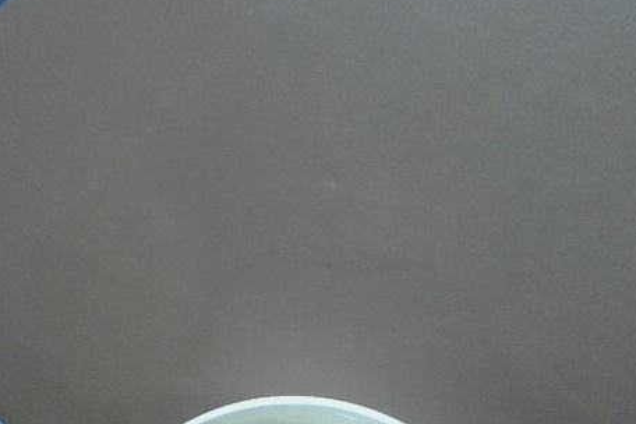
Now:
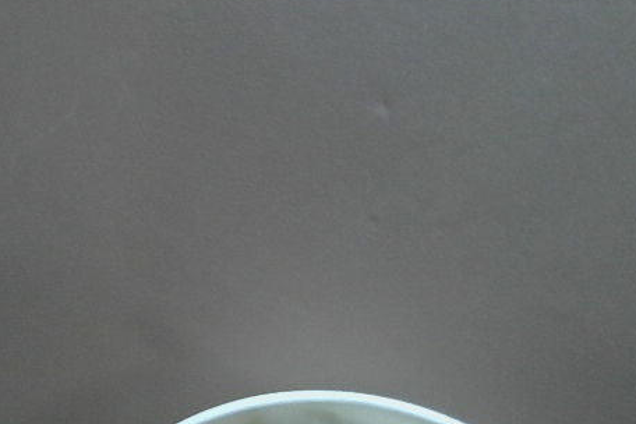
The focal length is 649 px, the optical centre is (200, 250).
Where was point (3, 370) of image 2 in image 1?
[35, 388]
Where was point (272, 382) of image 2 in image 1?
[251, 395]
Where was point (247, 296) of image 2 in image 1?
[230, 327]
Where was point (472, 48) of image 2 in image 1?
[398, 137]
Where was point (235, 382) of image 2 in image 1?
[221, 396]
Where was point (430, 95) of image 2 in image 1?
[367, 172]
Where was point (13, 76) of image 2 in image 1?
[47, 156]
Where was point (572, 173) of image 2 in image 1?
[476, 231]
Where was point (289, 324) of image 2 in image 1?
[263, 349]
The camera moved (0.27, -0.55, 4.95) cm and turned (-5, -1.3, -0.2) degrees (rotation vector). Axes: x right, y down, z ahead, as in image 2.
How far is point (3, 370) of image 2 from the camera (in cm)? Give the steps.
Same point in image 1: (35, 388)
Lens distortion: small
Without the rotation = (35, 388) rotated by (5, 1.3, 0.2) degrees = (52, 329)
Parallax in x = 52 - 3 = 49 px
Pixels from centre = 52 - 200 = -148 px
Depth = (focal length · move right - pixels from centre · move ahead) / parallax = (649 · 0.27 - (-148) · 4.95) / 49 = (175.23 - (-732.6)) / 49 = 907.83 / 49 = 18.5 cm
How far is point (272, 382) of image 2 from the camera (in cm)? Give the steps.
Same point in image 1: (251, 395)
Lens distortion: small
Without the rotation = (251, 395) rotated by (5, 1.3, 0.2) degrees = (265, 337)
Parallax in y = 337 - 382 = -45 px
Pixels from centre = 337 - 250 = 87 px
Depth = (focal length · move down - pixels from centre · move ahead) / parallax = (649 · (-0.55) - 87 · 4.95) / (-45) = (-356.95 - 430.65) / (-45) = -787.6 / (-45) = 17.5 cm
